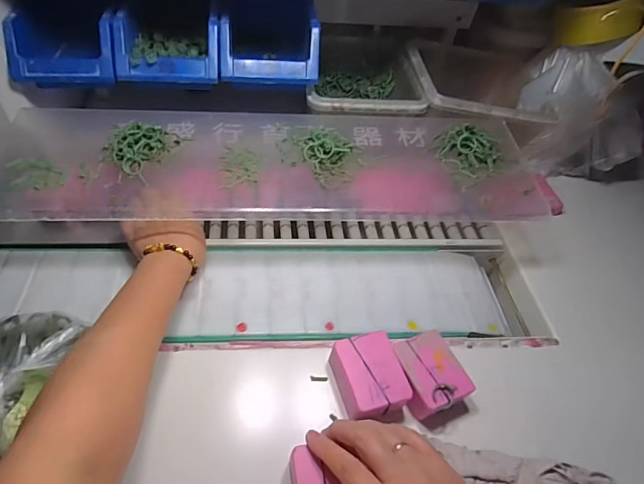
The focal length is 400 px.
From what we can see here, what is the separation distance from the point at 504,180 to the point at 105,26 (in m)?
0.505

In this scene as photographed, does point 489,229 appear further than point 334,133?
Yes

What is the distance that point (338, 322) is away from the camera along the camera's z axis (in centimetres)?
45.0

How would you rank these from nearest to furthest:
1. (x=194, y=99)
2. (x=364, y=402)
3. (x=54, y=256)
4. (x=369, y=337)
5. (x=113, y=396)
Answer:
(x=113, y=396)
(x=364, y=402)
(x=369, y=337)
(x=54, y=256)
(x=194, y=99)

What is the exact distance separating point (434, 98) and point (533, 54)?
243 mm

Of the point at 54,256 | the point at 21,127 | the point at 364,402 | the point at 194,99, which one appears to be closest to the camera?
the point at 364,402

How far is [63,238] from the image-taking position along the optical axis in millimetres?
500

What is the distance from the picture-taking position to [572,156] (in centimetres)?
65.4

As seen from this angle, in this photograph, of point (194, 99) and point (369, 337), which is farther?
point (194, 99)

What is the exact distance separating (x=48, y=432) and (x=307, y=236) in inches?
14.60

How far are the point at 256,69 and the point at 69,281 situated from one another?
34.0cm

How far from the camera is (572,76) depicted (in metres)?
0.581

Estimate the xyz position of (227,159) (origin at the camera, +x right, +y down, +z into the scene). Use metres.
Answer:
(-0.107, -0.093, 0.441)

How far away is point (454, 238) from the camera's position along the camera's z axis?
566 mm

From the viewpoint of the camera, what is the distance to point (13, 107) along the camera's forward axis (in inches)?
18.81

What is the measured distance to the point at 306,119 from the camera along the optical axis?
1.679 ft

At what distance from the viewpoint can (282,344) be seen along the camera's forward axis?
431 millimetres

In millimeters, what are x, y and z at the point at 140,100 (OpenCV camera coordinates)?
(-326, -252, 689)

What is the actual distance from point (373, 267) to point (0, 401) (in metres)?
0.388

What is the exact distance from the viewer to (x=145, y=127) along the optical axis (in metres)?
0.429

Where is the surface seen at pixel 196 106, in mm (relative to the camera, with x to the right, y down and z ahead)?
(-241, -259, 748)

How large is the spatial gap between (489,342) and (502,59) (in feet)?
1.544

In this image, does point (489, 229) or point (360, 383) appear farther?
point (489, 229)
